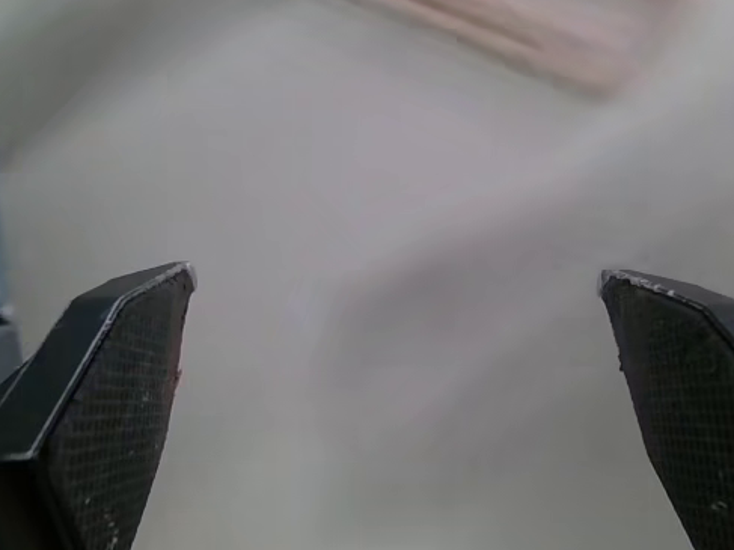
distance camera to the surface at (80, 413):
6.2 centimetres
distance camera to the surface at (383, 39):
23.1 centimetres
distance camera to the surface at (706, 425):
7.4 centimetres
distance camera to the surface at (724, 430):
7.1 centimetres
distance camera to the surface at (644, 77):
18.9 centimetres
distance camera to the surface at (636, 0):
20.4 centimetres
